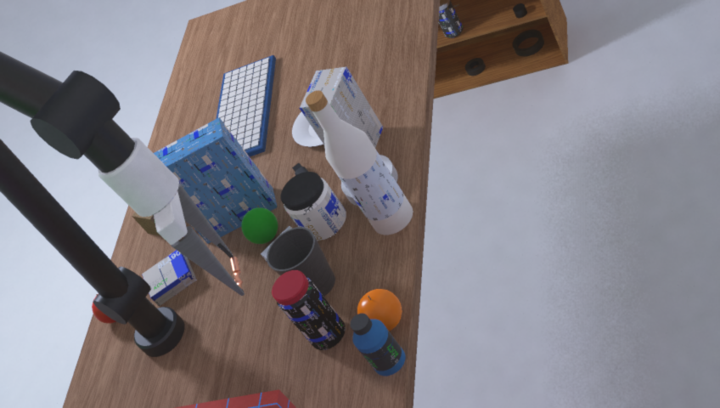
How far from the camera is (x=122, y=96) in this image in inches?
161.61

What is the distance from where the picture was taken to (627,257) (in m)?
2.489

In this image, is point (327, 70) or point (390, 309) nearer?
point (390, 309)

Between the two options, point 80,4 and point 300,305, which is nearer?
point 300,305

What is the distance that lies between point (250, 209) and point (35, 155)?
2.491 meters

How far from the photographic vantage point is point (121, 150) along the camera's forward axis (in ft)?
3.742

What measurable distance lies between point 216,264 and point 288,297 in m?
0.323

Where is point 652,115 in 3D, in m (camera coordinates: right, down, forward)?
(0.804, -0.244, 2.758)

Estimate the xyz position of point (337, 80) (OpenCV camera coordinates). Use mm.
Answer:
(-40, -221, 1797)

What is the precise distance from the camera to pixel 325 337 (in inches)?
62.52

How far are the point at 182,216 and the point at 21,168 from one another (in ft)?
1.324

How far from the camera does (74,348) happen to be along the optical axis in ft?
10.502

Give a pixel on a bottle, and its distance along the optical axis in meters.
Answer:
[377, 345], 1.478 meters

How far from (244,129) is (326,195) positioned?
1.371 feet

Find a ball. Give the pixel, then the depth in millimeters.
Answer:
(259, 225), 1805 millimeters

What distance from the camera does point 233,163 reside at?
181.4cm

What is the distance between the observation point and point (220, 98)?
2.211 meters

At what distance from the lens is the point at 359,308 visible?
5.129ft

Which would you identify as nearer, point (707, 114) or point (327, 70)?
point (327, 70)
